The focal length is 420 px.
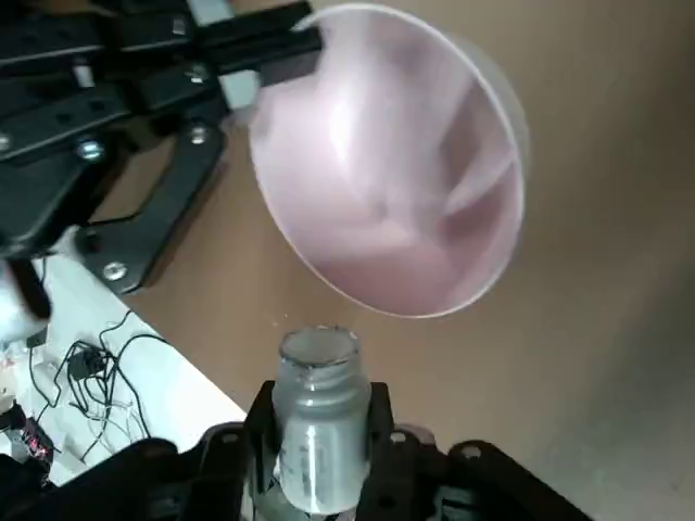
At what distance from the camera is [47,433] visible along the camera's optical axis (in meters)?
1.100

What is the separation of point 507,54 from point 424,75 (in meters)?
0.215

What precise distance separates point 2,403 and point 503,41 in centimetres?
146.0

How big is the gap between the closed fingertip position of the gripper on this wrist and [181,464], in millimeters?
62

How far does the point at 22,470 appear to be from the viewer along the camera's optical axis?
111.2 centimetres

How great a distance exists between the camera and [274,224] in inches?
20.64

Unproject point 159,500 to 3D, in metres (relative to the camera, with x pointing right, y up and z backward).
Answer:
(-0.044, -0.054, -0.097)

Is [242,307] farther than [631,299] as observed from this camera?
Yes

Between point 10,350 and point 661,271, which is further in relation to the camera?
point 10,350

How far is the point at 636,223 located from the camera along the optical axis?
1.074 ft

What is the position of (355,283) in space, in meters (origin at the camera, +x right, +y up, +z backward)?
(0.003, -0.009, -0.211)

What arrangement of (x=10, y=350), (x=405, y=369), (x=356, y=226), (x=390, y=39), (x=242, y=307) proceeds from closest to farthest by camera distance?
(x=390, y=39) → (x=356, y=226) → (x=405, y=369) → (x=242, y=307) → (x=10, y=350)

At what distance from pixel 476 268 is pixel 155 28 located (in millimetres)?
148

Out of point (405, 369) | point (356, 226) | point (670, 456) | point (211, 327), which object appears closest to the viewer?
point (356, 226)

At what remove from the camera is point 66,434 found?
3.397 feet

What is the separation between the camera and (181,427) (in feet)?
2.471

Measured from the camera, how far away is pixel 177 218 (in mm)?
133

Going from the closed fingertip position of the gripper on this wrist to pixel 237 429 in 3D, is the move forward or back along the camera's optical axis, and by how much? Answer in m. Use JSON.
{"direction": "back", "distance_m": 0.040}

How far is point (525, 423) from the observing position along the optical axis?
1.350 ft

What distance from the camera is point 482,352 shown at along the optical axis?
418mm

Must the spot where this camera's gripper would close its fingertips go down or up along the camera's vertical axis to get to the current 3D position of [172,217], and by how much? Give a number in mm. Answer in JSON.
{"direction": "up", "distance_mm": 66}

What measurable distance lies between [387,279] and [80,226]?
0.433 ft

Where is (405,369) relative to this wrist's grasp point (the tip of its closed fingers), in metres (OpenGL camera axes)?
(0.071, -0.065, -0.315)

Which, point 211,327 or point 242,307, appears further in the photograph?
point 211,327

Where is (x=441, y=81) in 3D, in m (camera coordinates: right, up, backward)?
(0.040, 0.080, -0.182)

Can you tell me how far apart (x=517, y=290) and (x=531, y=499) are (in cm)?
32.5

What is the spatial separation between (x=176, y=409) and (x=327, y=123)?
2.291 feet
